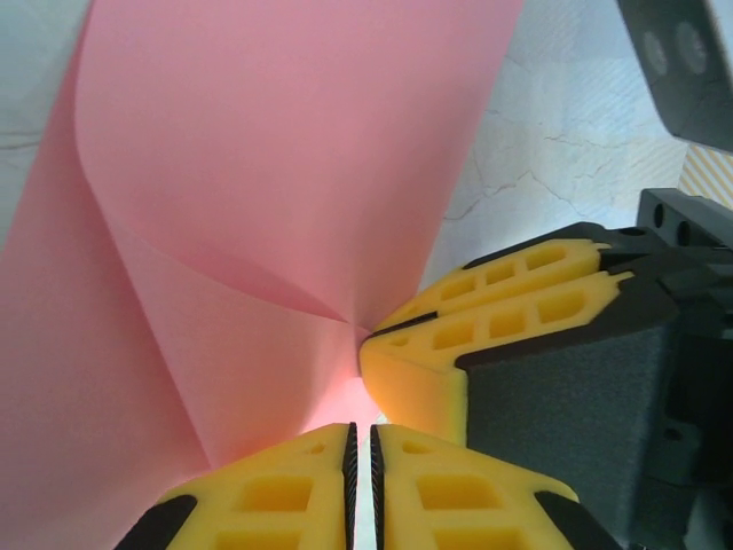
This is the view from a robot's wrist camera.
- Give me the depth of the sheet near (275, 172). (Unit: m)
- The camera is 0.085 meters from the sheet near (275, 172).
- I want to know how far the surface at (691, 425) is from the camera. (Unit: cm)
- Roughly 8.3 centimeters from the viewpoint.
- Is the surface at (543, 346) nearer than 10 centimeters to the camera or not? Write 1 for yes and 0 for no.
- 1
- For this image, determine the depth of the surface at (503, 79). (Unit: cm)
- 14.1 centimeters or so.
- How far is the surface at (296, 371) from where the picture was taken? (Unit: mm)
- The depth is 104 millimeters.
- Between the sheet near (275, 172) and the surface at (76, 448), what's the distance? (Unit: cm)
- They're about 5.7 centimeters apart.
